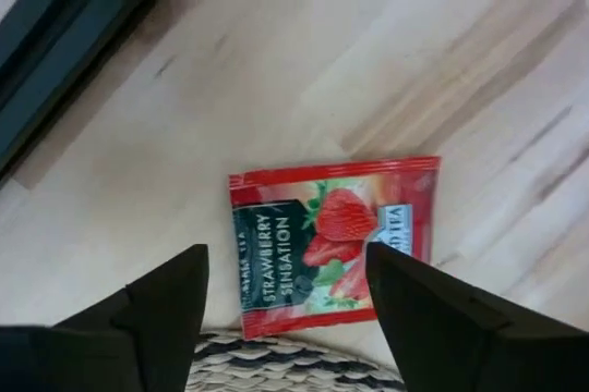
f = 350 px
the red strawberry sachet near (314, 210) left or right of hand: right
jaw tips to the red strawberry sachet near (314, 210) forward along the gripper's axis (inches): 0.8
